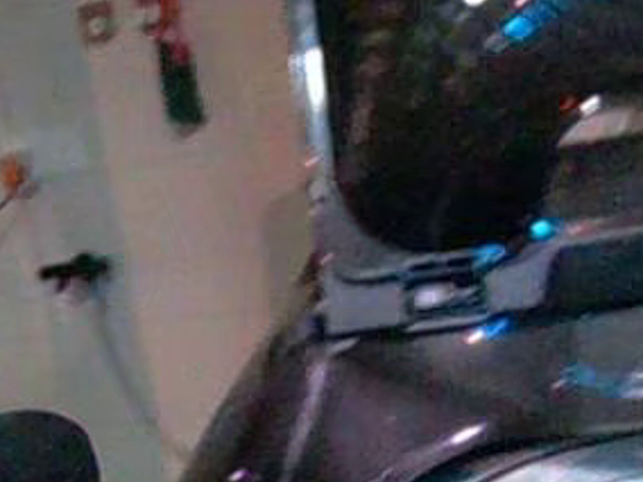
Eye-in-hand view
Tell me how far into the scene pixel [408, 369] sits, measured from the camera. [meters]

0.542 m

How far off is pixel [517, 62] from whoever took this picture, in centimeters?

54.9 cm

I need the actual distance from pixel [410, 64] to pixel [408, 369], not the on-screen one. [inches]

7.0 in

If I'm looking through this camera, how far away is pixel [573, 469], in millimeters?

535 mm

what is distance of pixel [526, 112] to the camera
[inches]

21.8 in

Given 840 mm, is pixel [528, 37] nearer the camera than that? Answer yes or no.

yes

